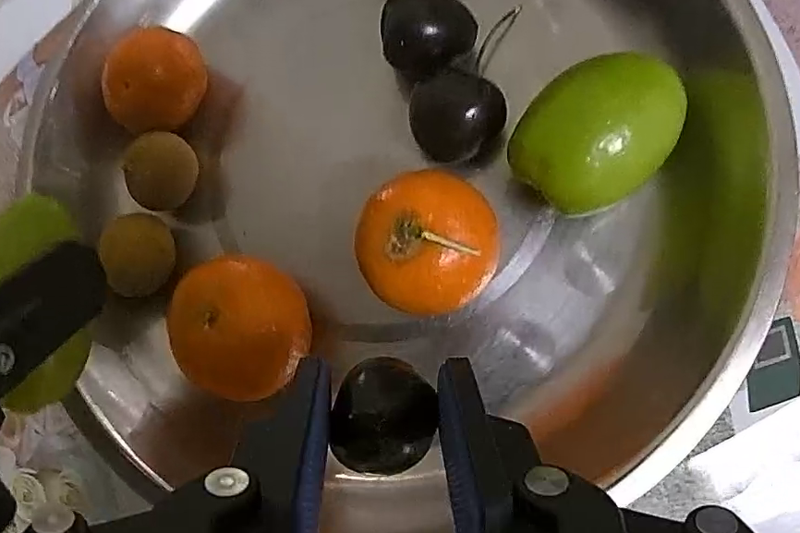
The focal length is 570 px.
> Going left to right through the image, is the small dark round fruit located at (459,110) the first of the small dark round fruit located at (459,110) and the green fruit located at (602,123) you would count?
yes
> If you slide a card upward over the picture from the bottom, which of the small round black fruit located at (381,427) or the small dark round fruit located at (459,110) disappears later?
the small dark round fruit
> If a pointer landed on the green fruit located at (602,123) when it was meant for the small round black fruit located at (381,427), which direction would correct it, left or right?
left
